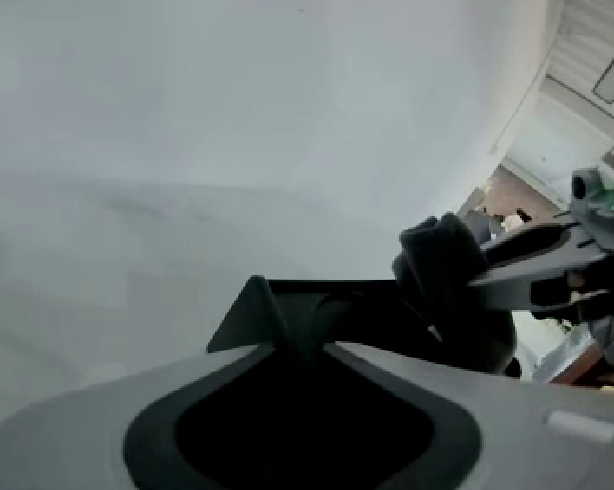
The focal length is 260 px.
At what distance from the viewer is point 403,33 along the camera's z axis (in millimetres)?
363

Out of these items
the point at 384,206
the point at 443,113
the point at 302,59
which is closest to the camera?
the point at 302,59

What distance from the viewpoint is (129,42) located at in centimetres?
16.4

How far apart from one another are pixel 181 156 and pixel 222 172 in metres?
0.069

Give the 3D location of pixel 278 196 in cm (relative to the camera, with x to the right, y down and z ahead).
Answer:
(-5.0, -8.6, 45.4)

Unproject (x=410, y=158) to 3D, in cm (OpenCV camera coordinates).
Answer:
(32.6, -26.8, 76.5)

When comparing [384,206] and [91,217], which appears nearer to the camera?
[91,217]

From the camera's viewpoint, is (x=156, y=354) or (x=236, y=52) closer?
(x=156, y=354)

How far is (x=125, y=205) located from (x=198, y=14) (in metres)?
0.209

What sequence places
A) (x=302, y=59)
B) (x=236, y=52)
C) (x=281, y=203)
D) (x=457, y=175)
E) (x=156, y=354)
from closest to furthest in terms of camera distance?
(x=156, y=354) → (x=236, y=52) → (x=302, y=59) → (x=281, y=203) → (x=457, y=175)

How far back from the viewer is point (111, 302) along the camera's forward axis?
17.5 centimetres

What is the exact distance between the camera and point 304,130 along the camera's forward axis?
39.2 cm

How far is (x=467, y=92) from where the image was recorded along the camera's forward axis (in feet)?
2.395

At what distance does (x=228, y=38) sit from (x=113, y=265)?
25.1 centimetres

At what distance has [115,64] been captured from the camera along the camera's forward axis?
0.170m

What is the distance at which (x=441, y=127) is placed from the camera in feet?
2.538

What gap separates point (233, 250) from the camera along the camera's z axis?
29.7 centimetres

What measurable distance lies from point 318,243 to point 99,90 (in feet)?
1.138

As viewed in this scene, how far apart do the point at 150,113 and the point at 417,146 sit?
0.741m

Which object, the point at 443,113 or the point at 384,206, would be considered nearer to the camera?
the point at 443,113

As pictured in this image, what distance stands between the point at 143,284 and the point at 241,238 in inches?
5.46

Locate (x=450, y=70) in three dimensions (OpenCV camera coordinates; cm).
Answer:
(38.3, -45.5, 55.7)

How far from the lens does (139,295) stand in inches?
7.62
